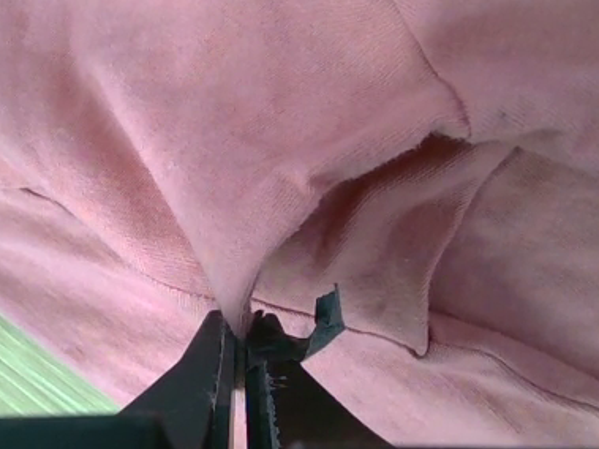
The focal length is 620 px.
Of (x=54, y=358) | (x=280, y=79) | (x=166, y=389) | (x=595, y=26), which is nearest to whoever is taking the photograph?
(x=166, y=389)

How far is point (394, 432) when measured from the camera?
0.575 feet

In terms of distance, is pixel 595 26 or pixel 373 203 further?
pixel 373 203

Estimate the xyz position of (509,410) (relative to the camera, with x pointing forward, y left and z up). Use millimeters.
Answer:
(151, -50, -45)

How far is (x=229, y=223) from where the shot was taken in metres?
0.14

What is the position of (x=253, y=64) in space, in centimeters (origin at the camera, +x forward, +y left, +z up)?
(14.1, 1.1, 3.6)

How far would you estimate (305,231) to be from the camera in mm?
152

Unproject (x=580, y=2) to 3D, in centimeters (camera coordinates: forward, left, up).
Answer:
(11.2, -4.9, 3.9)

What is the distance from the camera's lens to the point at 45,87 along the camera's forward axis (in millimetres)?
161

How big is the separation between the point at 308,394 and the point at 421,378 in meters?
0.08

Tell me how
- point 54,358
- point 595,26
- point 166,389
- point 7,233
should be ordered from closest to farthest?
1. point 166,389
2. point 595,26
3. point 7,233
4. point 54,358

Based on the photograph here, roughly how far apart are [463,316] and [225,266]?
0.06 metres

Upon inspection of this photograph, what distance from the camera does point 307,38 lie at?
0.444 ft

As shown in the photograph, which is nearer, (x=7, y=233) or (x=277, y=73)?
(x=277, y=73)

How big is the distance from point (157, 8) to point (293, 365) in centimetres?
9.4

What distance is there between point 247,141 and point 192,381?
63mm

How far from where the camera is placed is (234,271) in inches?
5.33

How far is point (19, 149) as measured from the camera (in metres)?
0.16

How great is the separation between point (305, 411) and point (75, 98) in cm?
11.1

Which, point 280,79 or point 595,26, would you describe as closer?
point 595,26

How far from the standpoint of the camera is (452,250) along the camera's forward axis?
14.8cm

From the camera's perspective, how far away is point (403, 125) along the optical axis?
127 millimetres

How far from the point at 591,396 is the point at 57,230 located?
170 mm
